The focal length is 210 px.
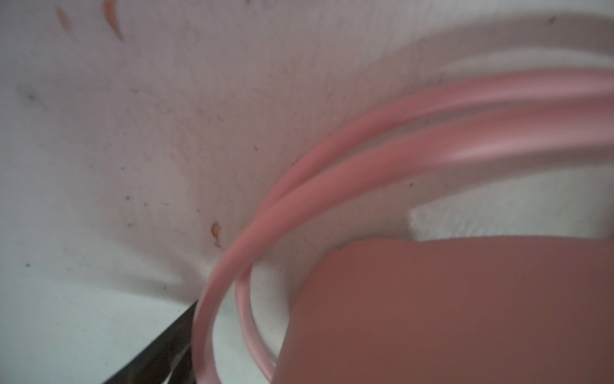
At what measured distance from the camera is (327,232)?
0.080 metres

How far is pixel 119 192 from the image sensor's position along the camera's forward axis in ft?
0.243

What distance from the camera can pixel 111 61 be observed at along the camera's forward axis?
0.189 ft

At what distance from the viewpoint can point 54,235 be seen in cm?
8.2

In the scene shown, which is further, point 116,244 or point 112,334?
point 112,334

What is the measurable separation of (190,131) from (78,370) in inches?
6.24

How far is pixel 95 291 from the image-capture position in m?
0.095

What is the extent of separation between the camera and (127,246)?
0.084 metres

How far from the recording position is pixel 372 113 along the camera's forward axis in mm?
61

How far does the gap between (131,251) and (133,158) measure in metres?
0.039

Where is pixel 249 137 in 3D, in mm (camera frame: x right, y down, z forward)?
(-18, -14, 65)

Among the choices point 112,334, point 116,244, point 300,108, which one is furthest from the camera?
point 112,334

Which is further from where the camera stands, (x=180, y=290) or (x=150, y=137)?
(x=180, y=290)

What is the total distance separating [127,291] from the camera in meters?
0.095

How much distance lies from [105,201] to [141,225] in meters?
0.014

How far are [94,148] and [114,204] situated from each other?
0.019 meters

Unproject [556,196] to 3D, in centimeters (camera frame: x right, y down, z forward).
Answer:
(8.3, 0.2, 7.2)
